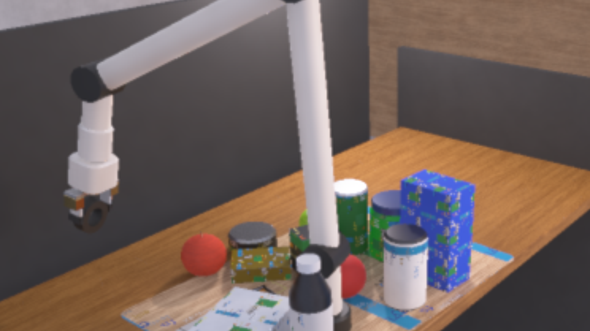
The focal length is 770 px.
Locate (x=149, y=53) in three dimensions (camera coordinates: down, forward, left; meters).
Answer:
(-0.148, 1.079, 0.191)

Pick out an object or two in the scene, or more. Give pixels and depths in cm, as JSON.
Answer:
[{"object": "bottle", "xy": [311, 317], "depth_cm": 98.5}, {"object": "can", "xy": [405, 266], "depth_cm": 112.1}, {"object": "box", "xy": [260, 265], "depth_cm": 126.4}]

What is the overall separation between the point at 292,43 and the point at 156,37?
0.687 feet

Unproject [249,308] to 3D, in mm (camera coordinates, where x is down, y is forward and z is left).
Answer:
(198, 1064, 63)

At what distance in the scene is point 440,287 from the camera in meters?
1.203

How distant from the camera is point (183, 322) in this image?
1.163 metres

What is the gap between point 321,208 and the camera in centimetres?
103.0

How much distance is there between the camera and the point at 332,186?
102.9 centimetres

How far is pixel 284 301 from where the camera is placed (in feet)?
3.523

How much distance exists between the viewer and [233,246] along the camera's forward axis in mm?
1346

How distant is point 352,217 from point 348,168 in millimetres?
436

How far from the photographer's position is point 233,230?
54.04 inches

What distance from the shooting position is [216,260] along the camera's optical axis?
1265 mm

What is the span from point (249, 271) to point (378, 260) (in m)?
0.221
